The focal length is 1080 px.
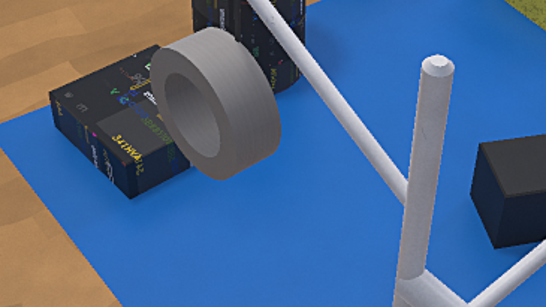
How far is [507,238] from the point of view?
630 mm

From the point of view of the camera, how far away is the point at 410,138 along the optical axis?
0.707 meters

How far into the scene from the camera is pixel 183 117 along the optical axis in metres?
0.397

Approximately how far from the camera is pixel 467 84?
74.7cm

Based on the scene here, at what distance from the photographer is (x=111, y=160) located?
661mm

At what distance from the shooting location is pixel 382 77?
75.2 cm

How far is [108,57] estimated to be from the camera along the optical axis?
0.766 m

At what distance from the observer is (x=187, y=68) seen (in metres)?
0.367

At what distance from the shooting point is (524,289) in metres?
0.614
